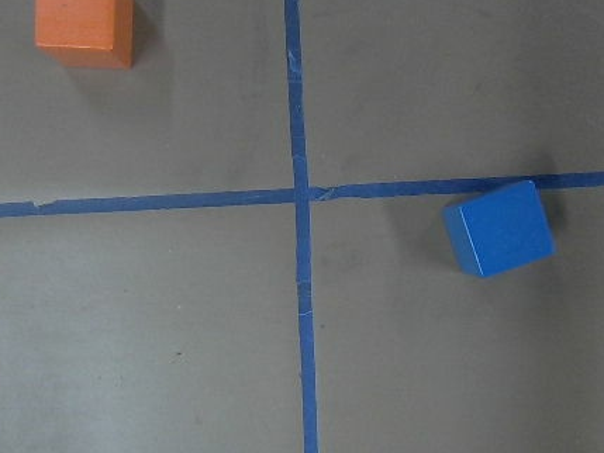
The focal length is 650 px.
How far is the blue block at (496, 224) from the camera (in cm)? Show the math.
Physical span ≈ 4.9 cm
Opposite edges: (486, 194), (511, 267)
Apparent span = sqrt((511 - 486)^2 + (267 - 194)^2) = 77 px
Depth = focal length * physical span / apparent span = 650 * 4.9 / 77 = 41.4 cm
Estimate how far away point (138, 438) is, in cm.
48.4
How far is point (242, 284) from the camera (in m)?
0.468
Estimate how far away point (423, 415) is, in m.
0.477
